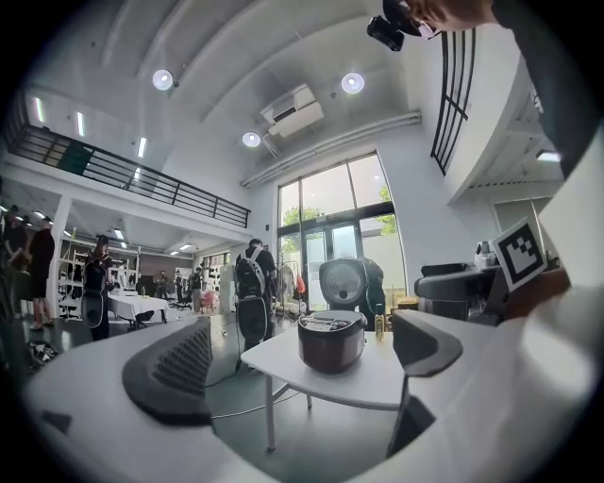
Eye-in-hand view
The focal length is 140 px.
Can you see whether pixel (341,175) or pixel (263,147) is farther from the camera?
pixel (263,147)
distance pixel (324,268) and pixel (431,211)
(in cm) Just the number.
310
Please tell me the depth of pixel (324,268) as seen from the camera. (in cm) Just the number.
80
Find the distance between pixel (360,175) and the camera. (in cm) Just the number.
360
